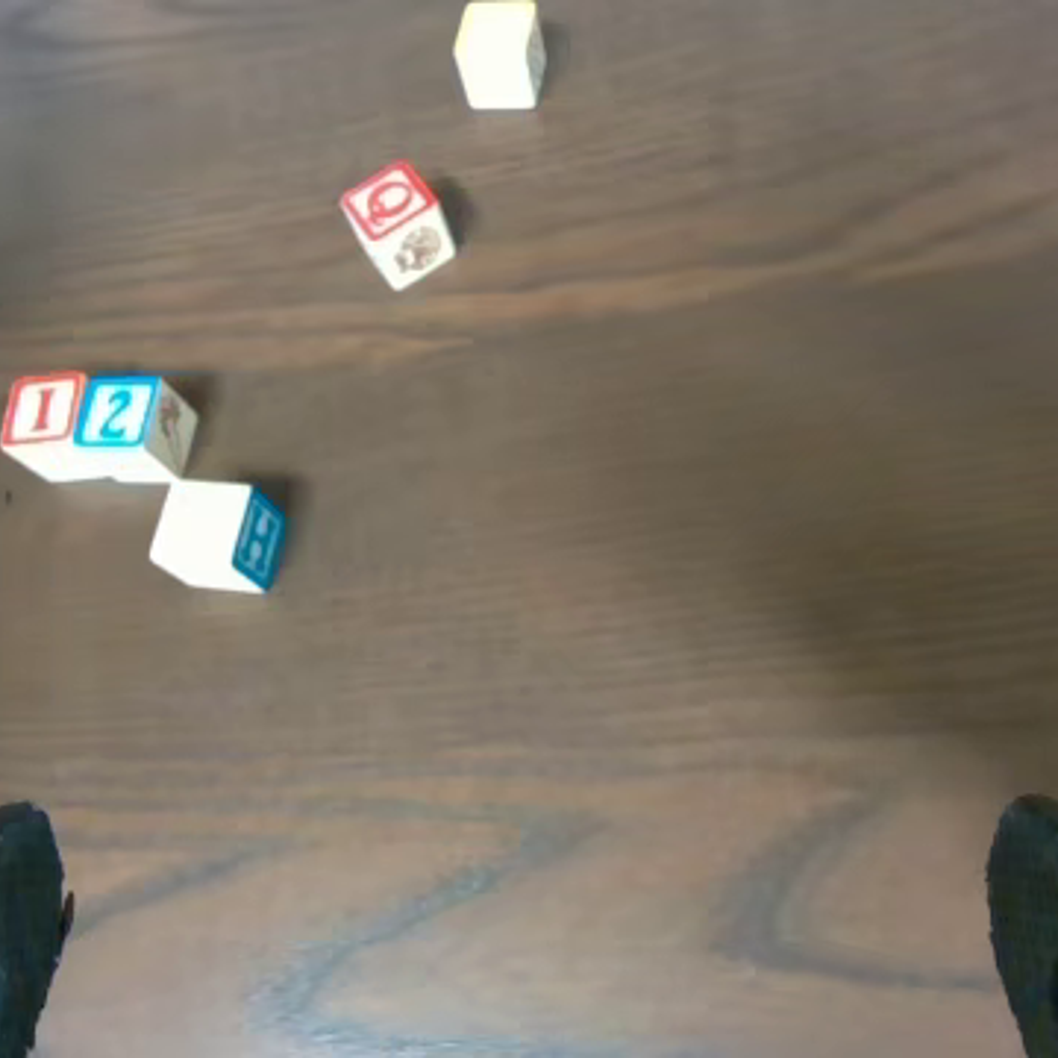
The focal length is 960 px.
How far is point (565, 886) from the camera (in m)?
0.28
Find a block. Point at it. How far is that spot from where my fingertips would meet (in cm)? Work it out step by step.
Where the fingertips would meet: pixel (509, 875), depth ≈ 9.5 cm
Block: pixel (221, 524), depth ≈ 31.9 cm
Forward = object depth - fingertip depth = 31.9 - 9.5 = 22.4 cm
Right of the fingertips ≈ -9.7 cm
Down from the fingertips ≈ -3.5 cm
Distance = √(forward² + right² + down²) = √(22.4² + (-9.7)² + (-3.5)²) = 24.7 cm
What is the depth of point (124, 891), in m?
0.31
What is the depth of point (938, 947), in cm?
25.9
